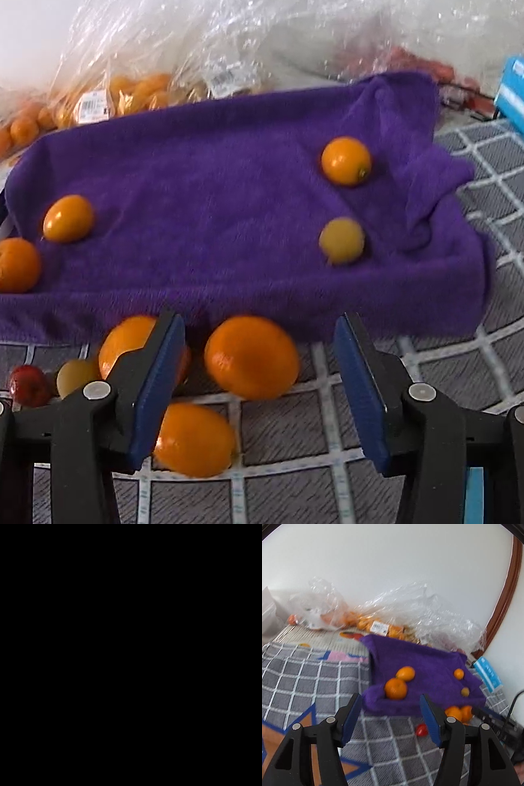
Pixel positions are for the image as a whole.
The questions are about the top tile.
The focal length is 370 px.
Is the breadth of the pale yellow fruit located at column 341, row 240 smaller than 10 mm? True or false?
false
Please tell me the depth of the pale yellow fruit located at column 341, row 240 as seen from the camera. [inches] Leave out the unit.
7.5
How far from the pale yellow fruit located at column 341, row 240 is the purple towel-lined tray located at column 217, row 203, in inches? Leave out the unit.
3.9
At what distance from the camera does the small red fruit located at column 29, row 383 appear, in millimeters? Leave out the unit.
152
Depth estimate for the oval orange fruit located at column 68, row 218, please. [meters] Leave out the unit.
0.229
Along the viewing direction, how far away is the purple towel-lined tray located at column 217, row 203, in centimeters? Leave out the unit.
25.3
